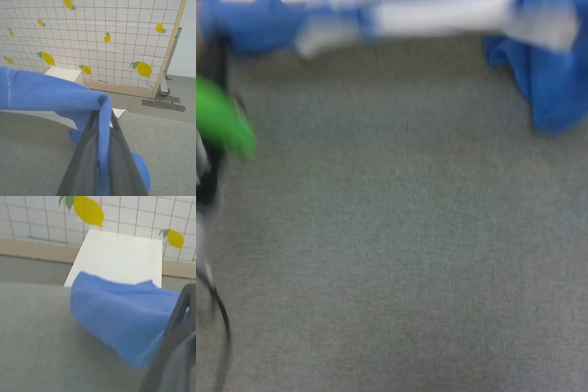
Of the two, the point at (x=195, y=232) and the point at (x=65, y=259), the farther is the point at (x=65, y=259).
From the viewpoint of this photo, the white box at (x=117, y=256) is 71.1 cm away.
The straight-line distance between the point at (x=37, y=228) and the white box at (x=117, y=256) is 26.3 cm.
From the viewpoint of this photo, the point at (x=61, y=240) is 84.3 cm away.
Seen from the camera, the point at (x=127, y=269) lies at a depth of 67.1 cm.
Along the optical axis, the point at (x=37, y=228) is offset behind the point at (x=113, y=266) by 14.5 cm.
